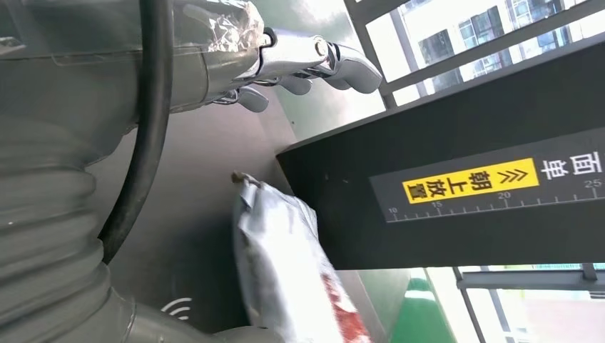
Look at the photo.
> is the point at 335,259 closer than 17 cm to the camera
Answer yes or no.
no
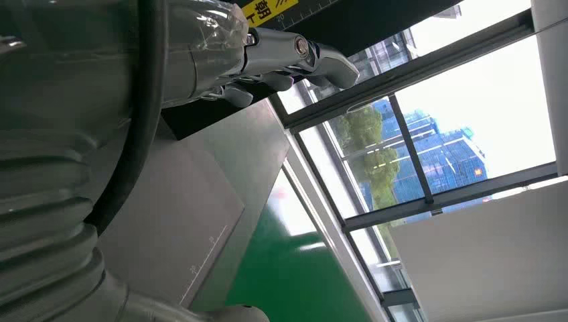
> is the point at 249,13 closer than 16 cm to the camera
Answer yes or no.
no
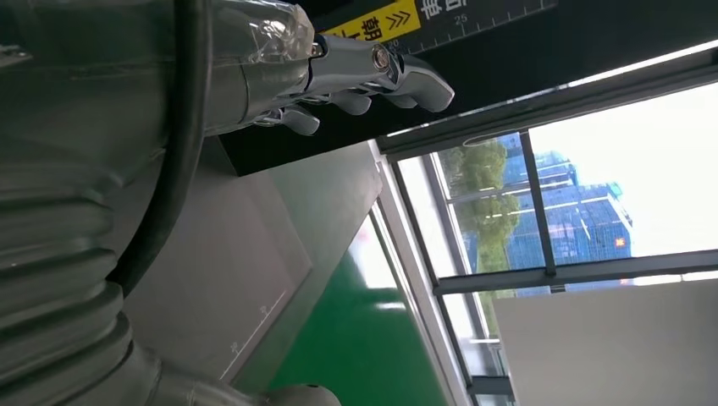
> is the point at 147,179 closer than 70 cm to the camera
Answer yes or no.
yes
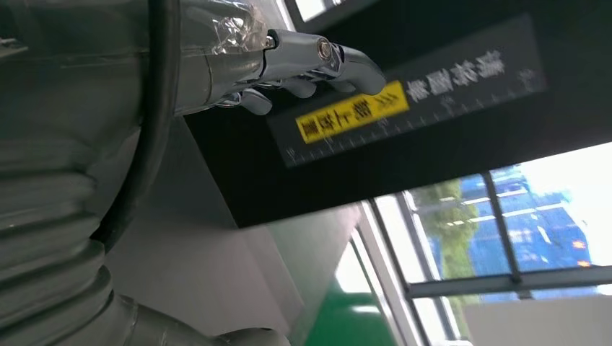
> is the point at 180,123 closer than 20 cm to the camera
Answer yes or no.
no
